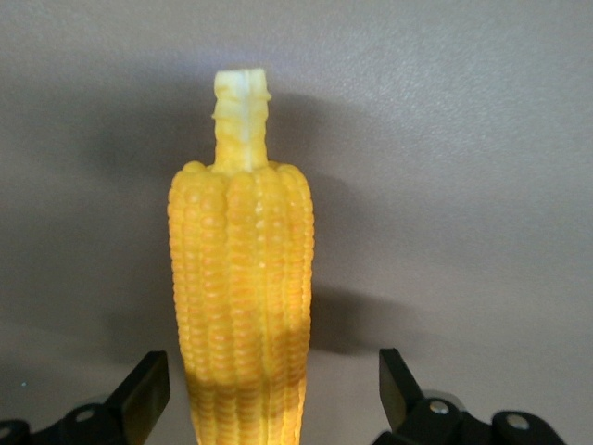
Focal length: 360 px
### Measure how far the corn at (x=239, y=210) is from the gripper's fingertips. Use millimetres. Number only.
85

